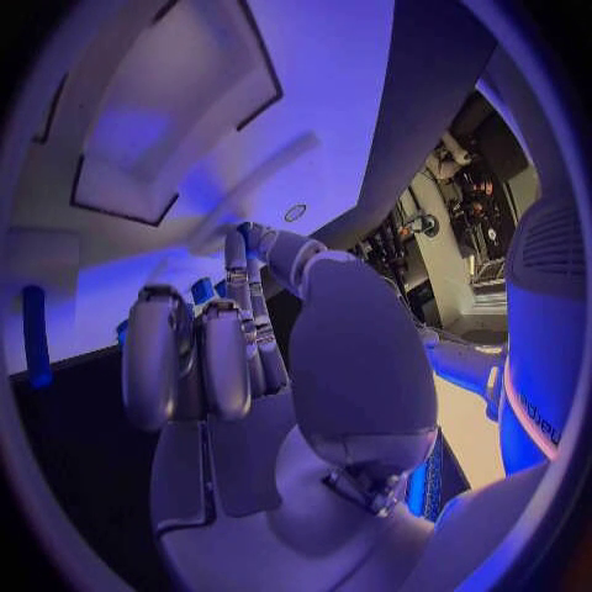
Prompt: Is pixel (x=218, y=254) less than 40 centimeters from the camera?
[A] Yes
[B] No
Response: A

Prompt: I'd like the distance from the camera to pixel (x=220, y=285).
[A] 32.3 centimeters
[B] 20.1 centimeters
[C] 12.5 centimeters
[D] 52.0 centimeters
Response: B

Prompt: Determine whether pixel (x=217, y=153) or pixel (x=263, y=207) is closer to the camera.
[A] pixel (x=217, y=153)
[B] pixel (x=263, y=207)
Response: A

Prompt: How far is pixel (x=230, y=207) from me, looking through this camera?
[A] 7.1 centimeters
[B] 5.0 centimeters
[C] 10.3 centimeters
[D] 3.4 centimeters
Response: C

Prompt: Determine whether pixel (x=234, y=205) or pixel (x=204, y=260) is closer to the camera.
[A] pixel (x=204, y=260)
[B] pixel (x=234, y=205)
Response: B

